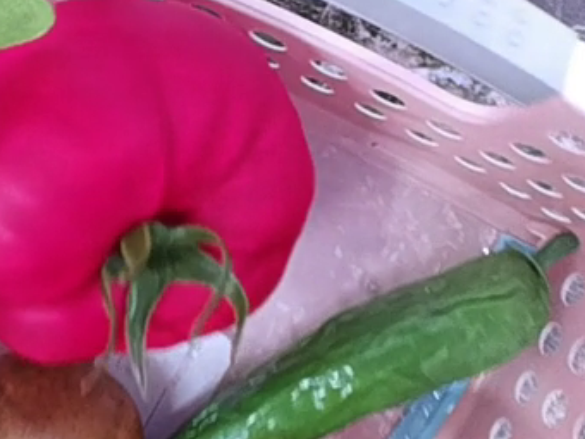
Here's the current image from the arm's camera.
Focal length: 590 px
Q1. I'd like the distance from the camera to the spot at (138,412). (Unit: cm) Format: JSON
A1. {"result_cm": 15.0}

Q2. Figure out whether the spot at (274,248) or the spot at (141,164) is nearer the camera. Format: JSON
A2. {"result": "spot at (141,164)"}

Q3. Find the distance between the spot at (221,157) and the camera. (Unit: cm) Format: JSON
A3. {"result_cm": 9.8}

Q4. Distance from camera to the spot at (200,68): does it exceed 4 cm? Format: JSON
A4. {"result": true}

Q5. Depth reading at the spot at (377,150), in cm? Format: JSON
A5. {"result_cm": 16.3}

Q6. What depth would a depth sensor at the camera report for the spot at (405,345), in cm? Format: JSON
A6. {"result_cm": 14.1}

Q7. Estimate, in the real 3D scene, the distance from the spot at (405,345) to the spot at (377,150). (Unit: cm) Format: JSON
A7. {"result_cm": 5.4}

